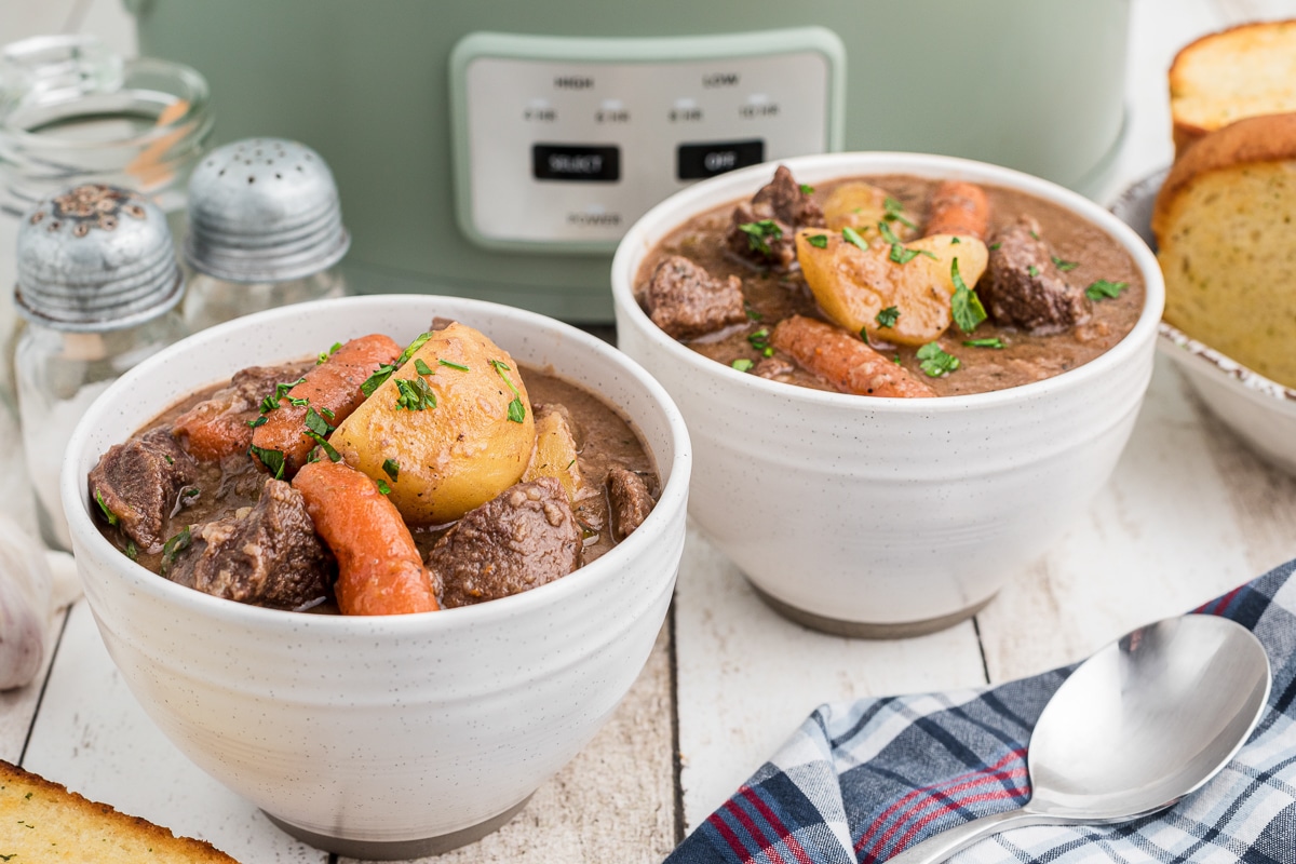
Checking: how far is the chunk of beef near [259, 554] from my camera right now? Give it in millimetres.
Roughly 472 mm
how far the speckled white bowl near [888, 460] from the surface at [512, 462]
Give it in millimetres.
Roughly 101 mm
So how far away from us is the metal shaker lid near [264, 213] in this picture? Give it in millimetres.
Roughly 632 mm
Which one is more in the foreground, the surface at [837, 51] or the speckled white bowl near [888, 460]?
The speckled white bowl near [888, 460]
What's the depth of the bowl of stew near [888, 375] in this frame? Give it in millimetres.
Roughly 555 mm
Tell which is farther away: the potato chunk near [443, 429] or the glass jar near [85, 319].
The glass jar
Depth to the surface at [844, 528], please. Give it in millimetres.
Roughly 568 mm
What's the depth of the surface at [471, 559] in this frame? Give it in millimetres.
Roughly 486 mm
